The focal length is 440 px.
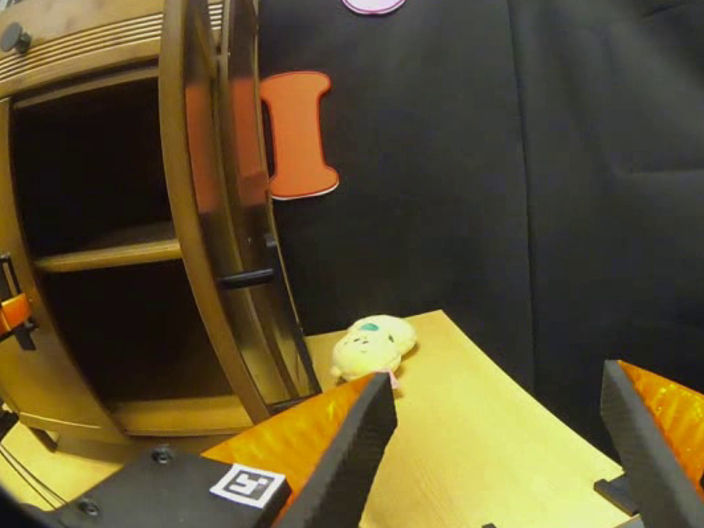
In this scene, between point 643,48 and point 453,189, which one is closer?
point 643,48

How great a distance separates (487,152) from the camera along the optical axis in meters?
1.01

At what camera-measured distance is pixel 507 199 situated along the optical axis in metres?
1.05

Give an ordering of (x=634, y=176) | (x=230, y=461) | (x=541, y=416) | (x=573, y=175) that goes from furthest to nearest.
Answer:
(x=573, y=175) → (x=634, y=176) → (x=541, y=416) → (x=230, y=461)

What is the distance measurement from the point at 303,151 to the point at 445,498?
0.86 m

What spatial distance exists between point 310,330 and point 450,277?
41.9cm

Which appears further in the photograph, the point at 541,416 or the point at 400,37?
the point at 400,37

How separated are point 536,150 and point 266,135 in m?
0.70

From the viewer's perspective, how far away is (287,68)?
35.67 inches

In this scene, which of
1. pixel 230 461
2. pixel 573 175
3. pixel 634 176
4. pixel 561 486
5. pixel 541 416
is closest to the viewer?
pixel 230 461

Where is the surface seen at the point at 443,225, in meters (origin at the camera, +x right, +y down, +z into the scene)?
(0.239, -0.113, 1.069)

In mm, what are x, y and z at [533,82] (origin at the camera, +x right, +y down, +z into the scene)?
(462, -542, 930)

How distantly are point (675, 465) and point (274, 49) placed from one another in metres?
1.06

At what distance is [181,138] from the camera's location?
17.5 cm

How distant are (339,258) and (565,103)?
0.72 meters

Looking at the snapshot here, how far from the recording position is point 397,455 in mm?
574

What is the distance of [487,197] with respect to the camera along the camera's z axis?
1.05 meters

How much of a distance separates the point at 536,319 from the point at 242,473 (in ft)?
3.95

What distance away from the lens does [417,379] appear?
796mm

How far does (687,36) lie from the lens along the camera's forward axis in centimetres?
47.6

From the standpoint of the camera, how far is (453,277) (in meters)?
1.11

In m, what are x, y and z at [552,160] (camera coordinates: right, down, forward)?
(0.503, -0.293, 0.942)
